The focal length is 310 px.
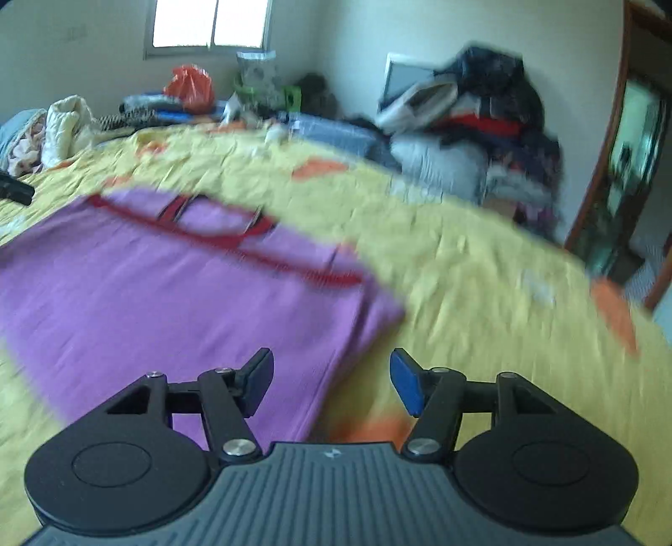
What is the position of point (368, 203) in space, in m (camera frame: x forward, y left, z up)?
(0.465, -0.049, 0.123)

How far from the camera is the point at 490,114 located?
4.514 feet

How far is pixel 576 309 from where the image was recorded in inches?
12.24

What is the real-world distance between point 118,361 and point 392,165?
959 millimetres

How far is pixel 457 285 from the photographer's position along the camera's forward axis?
0.31 meters

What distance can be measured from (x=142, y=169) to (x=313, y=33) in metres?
2.86

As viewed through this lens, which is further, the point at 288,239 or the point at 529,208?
the point at 529,208

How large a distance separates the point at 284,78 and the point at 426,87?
157.9 cm

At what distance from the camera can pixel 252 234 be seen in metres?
0.35

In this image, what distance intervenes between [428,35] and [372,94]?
2.433 ft

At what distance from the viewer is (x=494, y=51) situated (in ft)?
4.60

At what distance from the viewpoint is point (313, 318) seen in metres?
0.24

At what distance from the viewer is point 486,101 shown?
1370 mm

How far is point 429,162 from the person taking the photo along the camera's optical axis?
167.0 cm

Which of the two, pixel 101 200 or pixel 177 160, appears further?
pixel 177 160

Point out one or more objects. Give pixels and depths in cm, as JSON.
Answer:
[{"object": "bedspread", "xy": [483, 273], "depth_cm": 33.7}]

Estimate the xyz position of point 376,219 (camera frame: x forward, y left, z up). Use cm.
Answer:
(42.0, -5.5, 8.9)
